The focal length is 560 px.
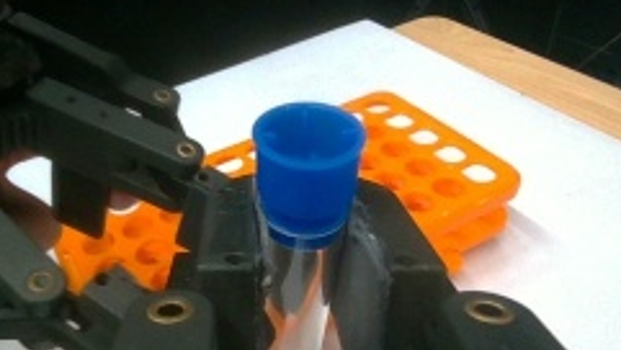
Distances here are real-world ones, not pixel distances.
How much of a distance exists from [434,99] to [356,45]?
12.3 centimetres

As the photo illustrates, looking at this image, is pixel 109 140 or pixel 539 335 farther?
pixel 109 140

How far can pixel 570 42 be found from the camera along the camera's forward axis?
1500 mm

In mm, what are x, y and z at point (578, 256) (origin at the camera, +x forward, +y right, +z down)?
(341, 152, 47)

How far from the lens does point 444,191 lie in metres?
0.324

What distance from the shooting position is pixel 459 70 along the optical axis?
1.703 feet

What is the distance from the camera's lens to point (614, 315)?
307 mm

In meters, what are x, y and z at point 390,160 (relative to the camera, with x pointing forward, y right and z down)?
(0.338, 0.046, -0.008)

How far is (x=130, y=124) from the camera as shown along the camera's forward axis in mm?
151

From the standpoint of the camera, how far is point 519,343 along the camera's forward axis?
6.4 centimetres

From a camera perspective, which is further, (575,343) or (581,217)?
(581,217)

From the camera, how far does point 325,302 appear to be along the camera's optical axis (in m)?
0.090

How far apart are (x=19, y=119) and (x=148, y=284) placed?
0.135 meters

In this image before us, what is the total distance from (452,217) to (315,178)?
0.803 feet

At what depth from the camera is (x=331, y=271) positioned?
0.282ft

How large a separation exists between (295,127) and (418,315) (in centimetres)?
2.9

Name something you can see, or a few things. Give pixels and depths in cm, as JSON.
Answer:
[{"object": "blue cap", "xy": [310, 163], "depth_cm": 6.8}]

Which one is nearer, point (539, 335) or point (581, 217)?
point (539, 335)
